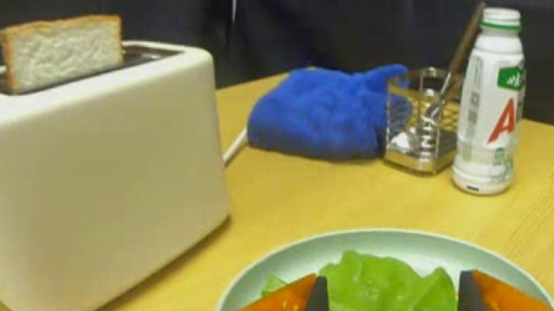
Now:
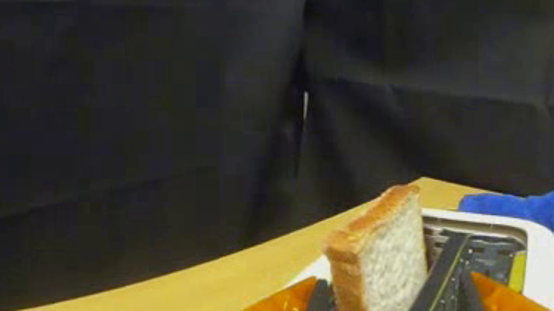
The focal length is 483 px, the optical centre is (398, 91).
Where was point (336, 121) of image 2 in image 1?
[253, 20]
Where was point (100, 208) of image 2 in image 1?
hidden
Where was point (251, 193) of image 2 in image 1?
hidden
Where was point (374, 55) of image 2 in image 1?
out of view
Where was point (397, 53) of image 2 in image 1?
out of view
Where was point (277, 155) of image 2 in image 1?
hidden
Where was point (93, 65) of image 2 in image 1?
out of view
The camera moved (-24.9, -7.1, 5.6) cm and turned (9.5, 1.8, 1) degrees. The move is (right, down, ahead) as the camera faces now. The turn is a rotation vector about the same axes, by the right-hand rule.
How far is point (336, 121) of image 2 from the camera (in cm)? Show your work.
Match in image 1: (253, 20)
Lens distortion: too large to triangulate
Depth by eye ~ 104.5 cm
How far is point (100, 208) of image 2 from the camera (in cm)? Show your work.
Match in image 1: hidden, so can't triangulate
Depth by eye ~ 73.4 cm
